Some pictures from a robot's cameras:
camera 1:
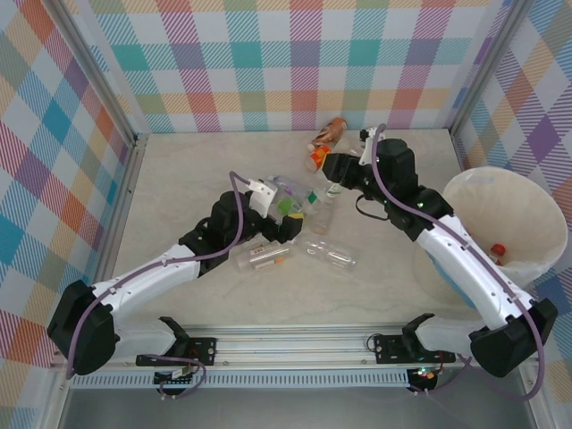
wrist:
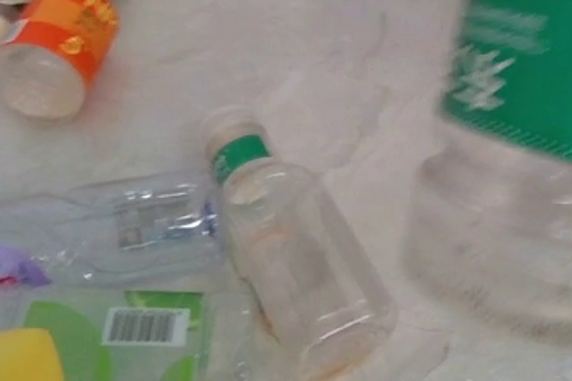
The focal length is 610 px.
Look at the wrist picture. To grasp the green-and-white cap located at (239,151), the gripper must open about 4 centimetres.
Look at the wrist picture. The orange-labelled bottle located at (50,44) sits 36 centimetres from the camera.
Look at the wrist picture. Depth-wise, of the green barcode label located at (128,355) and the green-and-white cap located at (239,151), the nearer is the green barcode label.
